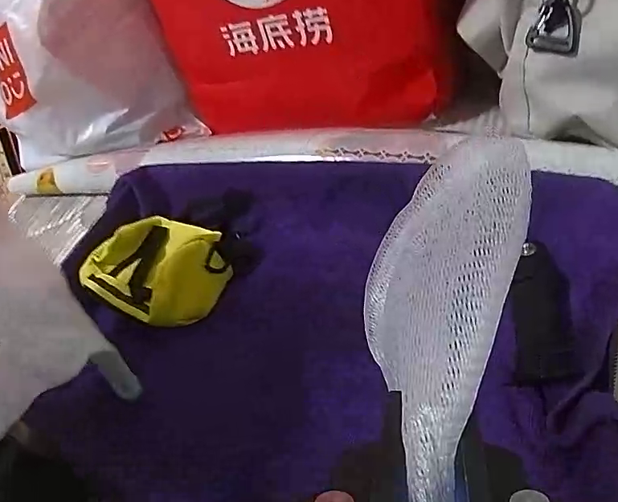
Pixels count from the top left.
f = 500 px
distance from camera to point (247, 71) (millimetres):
383
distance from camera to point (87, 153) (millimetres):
444
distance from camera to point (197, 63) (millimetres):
401
